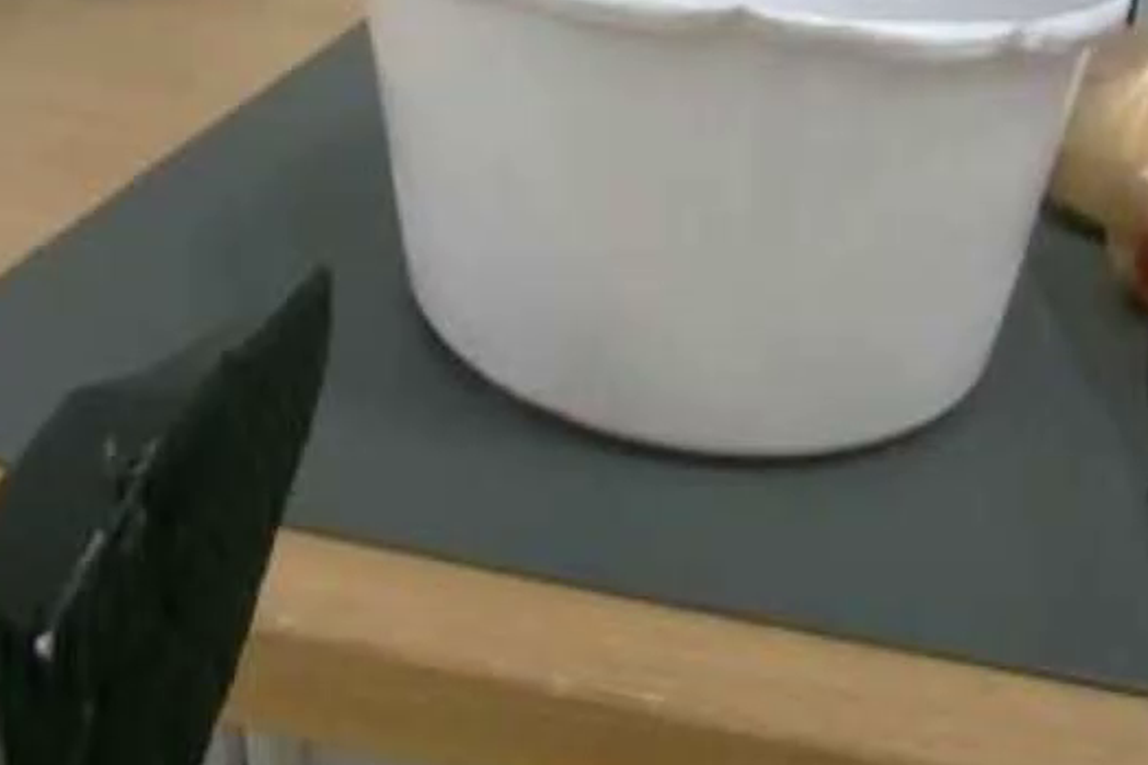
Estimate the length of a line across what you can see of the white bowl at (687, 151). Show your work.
Actual size ≈ 17.9 cm
Opposite edges: (383, 100), (1037, 211)
Size in pixels = √((1037 - 383)² + (211 - 100)²) = 663 px
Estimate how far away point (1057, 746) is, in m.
0.219
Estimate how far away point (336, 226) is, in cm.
37.5
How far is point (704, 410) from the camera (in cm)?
27.8
